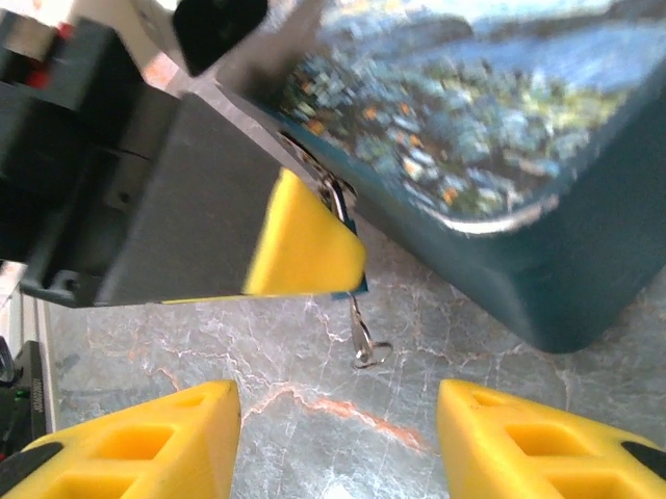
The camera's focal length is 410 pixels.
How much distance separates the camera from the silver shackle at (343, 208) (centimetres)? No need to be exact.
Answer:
13cm, roughly.
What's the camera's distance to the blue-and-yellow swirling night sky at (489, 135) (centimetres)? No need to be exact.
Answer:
About 8cm.
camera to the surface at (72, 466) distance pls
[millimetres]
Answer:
Estimated at 59mm.
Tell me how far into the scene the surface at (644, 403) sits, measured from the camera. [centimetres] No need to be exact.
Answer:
About 11cm.
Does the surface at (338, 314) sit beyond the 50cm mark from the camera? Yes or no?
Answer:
no
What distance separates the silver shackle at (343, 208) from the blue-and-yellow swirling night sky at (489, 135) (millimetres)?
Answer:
Around 56mm, point to point.
